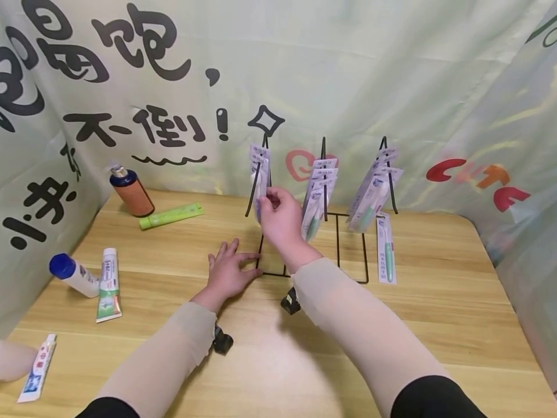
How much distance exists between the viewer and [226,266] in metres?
0.56

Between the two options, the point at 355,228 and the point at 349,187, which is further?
the point at 349,187

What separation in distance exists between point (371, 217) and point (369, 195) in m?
0.07

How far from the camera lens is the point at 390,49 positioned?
1.302 feet

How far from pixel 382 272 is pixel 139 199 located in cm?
60.4

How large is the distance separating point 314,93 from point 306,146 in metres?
0.13

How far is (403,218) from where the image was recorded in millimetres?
741

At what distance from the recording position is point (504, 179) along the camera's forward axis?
0.58 m

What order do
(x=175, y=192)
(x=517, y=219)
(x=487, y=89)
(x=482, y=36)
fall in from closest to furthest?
(x=482, y=36), (x=487, y=89), (x=517, y=219), (x=175, y=192)

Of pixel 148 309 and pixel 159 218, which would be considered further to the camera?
pixel 159 218

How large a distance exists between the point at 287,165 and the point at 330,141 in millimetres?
117

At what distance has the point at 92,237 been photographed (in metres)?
0.66

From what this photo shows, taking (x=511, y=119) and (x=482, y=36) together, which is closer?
(x=482, y=36)

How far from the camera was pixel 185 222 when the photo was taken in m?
0.70

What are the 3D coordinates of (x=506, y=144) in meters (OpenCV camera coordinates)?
(0.463, -0.146, 0.528)

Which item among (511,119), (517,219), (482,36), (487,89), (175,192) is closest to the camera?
(482,36)

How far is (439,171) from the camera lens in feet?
1.98

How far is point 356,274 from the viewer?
0.62 meters

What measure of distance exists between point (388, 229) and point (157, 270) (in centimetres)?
56.4

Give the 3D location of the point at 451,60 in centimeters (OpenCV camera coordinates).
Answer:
(26.6, -25.3, 40.4)

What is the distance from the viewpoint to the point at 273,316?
0.56 metres

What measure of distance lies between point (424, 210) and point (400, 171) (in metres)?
0.38

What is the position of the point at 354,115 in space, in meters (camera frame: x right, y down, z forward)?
(0.144, -0.194, 0.504)
